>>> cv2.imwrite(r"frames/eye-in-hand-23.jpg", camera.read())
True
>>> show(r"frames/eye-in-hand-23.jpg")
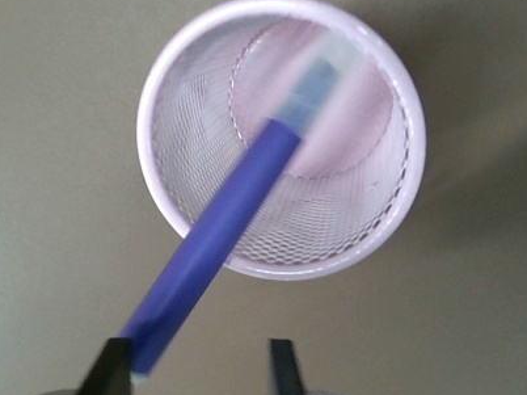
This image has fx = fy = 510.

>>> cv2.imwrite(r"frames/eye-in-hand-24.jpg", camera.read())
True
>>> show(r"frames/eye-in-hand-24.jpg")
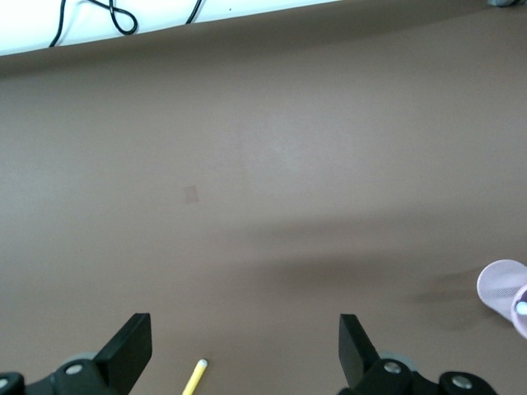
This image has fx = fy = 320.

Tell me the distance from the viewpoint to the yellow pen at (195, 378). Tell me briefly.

567 millimeters, roughly.

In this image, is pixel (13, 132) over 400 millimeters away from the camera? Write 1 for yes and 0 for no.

1

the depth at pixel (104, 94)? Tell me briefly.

556 millimeters, roughly.

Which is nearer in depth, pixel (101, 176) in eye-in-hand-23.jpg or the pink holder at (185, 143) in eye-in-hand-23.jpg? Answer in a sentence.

The pink holder at (185, 143) in eye-in-hand-23.jpg is in front.

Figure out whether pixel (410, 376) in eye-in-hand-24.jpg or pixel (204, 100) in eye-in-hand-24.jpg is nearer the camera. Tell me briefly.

Should be pixel (410, 376) in eye-in-hand-24.jpg.

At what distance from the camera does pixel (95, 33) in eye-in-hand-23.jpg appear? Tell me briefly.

Maybe 255 millimeters.

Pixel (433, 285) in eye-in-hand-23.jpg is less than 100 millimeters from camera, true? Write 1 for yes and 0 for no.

0

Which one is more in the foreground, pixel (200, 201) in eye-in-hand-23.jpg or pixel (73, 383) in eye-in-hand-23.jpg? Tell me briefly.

Should be pixel (200, 201) in eye-in-hand-23.jpg.

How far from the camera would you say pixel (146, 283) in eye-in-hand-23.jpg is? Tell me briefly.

Somewhere near 303 millimeters.

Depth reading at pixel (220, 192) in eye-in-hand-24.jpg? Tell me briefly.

Estimated at 542 millimeters.

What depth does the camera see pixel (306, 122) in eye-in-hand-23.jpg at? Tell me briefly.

Roughly 166 millimeters.

